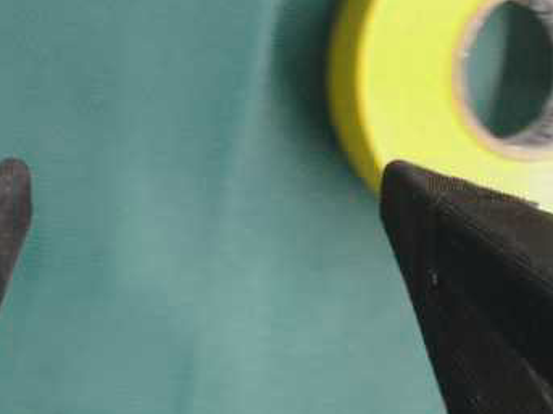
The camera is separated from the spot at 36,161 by 20.1 centimeters.
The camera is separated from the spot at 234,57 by 21.0 centimeters.
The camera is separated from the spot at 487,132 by 20.8 centimeters.
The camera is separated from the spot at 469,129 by 20.7 centimeters.
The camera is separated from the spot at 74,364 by 20.9 centimeters.
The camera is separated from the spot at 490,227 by 12.8 centimeters.
